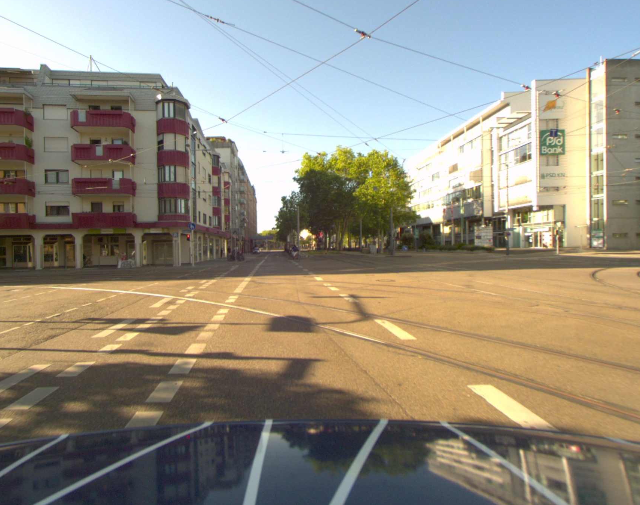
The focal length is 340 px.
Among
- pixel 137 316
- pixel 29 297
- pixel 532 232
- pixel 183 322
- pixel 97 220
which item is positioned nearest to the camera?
pixel 183 322

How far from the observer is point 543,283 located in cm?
1576

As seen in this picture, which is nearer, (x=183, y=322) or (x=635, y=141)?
(x=183, y=322)

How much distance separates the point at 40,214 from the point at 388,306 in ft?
98.6

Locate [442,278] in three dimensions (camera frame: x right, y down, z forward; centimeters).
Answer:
(587, 128, 1814)

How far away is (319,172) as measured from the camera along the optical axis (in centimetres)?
6886

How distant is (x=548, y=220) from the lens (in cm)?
5703

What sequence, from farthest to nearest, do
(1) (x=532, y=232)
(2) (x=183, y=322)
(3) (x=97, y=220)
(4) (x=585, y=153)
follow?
(1) (x=532, y=232)
(4) (x=585, y=153)
(3) (x=97, y=220)
(2) (x=183, y=322)

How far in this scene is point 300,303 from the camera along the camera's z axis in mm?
10726

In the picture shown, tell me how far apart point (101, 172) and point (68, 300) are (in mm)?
21159

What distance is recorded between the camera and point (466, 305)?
10.2m

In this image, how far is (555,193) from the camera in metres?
55.6

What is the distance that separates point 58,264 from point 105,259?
430 centimetres

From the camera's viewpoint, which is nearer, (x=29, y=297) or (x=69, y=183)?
(x=29, y=297)

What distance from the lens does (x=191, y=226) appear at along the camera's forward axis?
91.2 feet

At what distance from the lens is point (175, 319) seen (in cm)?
764

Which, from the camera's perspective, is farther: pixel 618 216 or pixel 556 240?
pixel 556 240

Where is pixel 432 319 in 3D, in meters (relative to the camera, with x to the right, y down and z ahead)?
(2.50, 1.55, 8.40)

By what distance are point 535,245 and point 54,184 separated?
216 feet

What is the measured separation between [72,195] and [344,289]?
1014 inches

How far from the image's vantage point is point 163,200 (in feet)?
90.0

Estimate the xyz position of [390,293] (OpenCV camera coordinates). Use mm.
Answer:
(2445, 1494, 12955)

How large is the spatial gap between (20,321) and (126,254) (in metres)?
22.3
